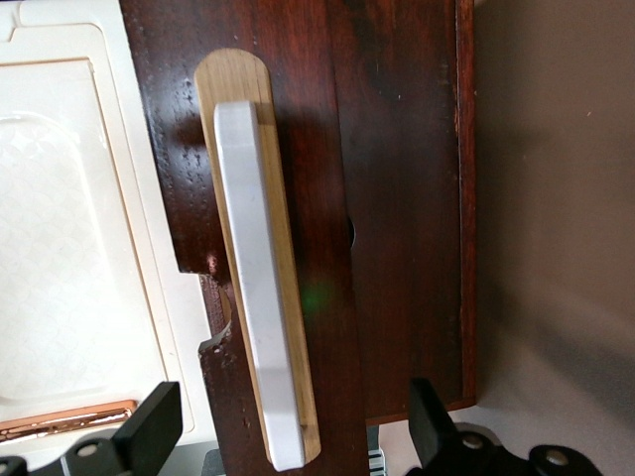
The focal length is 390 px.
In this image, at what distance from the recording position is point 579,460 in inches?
3.58

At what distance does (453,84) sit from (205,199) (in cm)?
20.1

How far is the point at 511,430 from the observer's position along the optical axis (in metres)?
0.273

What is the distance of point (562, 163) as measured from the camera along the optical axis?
0.186 metres

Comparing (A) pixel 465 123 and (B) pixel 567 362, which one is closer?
(B) pixel 567 362

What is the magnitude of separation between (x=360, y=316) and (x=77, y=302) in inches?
8.30

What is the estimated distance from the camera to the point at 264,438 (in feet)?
0.516

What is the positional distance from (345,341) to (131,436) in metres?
0.085

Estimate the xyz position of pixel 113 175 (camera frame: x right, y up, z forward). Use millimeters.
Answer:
(-141, 47, 260)

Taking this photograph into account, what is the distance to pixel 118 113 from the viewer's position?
0.820 feet

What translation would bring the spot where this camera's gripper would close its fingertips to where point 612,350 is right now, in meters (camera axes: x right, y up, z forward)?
(0.142, 0.005, 0.006)

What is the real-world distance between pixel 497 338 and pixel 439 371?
0.063 meters

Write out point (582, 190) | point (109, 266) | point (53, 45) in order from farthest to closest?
point (109, 266) > point (53, 45) > point (582, 190)

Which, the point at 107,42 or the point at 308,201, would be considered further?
the point at 107,42

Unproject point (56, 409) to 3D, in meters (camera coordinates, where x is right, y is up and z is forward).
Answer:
(-0.209, -0.131, 0.302)

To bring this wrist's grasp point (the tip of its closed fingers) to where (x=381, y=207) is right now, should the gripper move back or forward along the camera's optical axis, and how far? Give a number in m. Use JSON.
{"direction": "forward", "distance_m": 0.116}

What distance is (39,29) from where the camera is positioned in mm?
233

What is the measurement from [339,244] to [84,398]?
27.3cm

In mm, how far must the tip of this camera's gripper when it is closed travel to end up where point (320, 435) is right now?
36

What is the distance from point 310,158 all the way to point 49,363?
280 millimetres

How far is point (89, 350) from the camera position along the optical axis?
0.956ft

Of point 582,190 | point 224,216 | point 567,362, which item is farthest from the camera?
point 567,362

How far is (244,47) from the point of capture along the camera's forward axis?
13.2 cm

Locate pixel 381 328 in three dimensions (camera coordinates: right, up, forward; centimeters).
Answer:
(4.8, -6.7, 30.4)

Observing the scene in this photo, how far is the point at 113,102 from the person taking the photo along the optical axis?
24.8cm

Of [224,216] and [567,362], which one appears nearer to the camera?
[224,216]

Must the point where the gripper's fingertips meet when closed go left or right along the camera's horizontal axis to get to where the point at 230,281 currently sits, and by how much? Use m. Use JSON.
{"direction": "left", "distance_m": 0.023}
